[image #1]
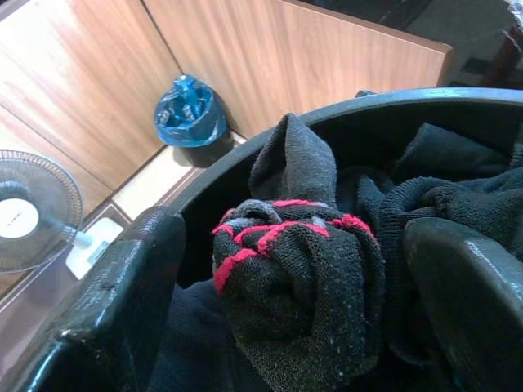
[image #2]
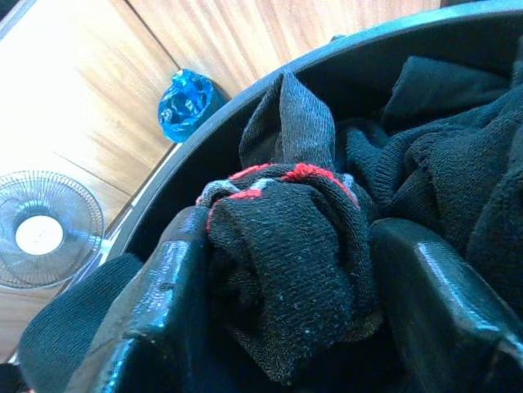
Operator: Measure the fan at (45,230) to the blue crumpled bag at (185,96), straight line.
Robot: 0.579 m
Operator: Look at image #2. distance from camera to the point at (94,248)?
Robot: 0.960 m
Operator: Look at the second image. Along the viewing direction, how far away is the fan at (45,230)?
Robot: 0.842 m
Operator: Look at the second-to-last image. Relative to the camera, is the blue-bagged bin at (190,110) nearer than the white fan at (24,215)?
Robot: no
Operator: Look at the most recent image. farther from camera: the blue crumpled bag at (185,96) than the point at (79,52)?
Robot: yes
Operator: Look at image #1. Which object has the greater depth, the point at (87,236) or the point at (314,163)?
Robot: the point at (87,236)
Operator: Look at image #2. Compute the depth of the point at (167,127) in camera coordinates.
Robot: 1.074 m
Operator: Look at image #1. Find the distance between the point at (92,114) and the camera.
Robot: 1.050 m
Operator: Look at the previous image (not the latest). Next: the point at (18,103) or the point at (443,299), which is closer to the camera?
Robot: the point at (443,299)
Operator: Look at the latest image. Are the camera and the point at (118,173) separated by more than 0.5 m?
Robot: yes
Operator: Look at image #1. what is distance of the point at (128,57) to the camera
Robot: 1.034 m
